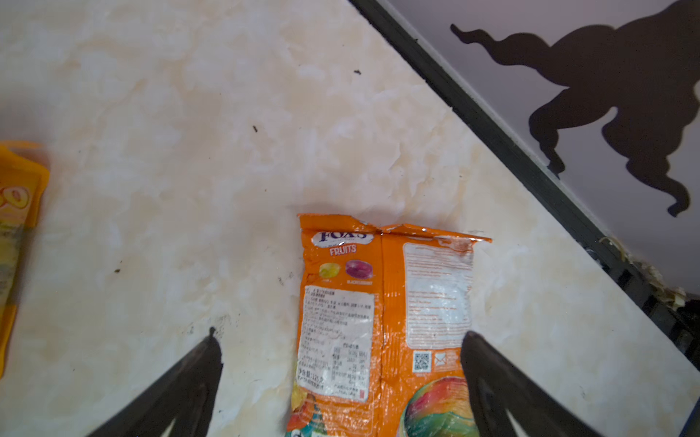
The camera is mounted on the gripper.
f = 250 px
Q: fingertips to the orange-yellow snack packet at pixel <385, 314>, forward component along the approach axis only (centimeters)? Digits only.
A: 4.6
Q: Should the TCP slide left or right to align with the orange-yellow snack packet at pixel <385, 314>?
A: right
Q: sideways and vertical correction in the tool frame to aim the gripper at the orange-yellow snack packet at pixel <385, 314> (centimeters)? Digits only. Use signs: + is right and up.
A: (3.0, -3.7)
